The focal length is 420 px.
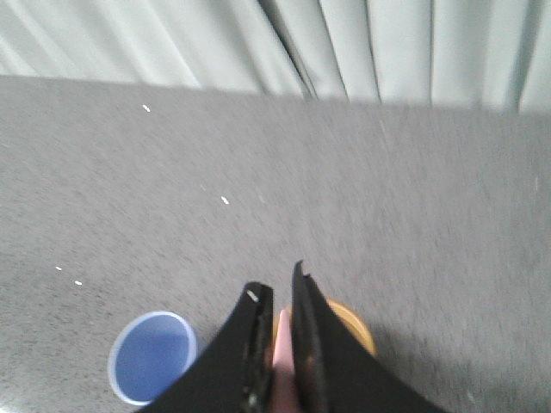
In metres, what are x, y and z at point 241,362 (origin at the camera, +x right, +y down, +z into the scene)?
(-0.005, 0.029, 0.074)

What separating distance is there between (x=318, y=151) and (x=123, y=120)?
0.370 meters

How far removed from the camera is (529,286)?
432mm

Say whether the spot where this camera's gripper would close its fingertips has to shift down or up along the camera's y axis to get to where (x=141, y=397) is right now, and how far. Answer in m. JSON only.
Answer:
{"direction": "down", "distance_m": 0.136}

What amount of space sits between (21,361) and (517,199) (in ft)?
2.020

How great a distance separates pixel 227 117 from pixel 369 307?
1.277 ft

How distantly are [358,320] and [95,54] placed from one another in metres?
0.693

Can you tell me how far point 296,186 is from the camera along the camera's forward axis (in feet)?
1.904

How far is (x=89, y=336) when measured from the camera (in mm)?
513

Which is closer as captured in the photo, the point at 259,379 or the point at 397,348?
the point at 259,379

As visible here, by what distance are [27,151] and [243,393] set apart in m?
0.834

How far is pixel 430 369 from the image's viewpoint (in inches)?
15.98

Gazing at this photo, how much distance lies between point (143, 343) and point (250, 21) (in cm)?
42.1

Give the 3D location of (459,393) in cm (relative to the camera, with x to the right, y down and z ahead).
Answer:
(16.9, 17.9, 38.9)

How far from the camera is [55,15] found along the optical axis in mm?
722

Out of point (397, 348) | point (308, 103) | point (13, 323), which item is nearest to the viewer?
point (397, 348)

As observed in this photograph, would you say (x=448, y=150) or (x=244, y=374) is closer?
(x=244, y=374)

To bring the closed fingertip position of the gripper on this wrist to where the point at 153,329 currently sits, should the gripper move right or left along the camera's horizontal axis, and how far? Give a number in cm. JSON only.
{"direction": "left", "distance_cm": 11.2}

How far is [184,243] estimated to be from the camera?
1.851ft

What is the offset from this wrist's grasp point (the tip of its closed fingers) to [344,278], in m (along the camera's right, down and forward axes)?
(0.079, 0.061, 0.366)

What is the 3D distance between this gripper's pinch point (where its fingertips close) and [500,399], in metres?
0.360

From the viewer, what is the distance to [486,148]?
0.544m

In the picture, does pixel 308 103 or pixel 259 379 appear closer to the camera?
pixel 259 379

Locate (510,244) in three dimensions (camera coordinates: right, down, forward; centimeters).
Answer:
(25.8, 5.2, 46.3)

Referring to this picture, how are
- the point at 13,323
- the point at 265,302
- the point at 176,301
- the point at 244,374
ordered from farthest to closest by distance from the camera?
the point at 13,323 → the point at 176,301 → the point at 265,302 → the point at 244,374

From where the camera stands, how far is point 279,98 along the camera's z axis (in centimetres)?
69.2

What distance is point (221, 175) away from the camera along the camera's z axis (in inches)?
24.54
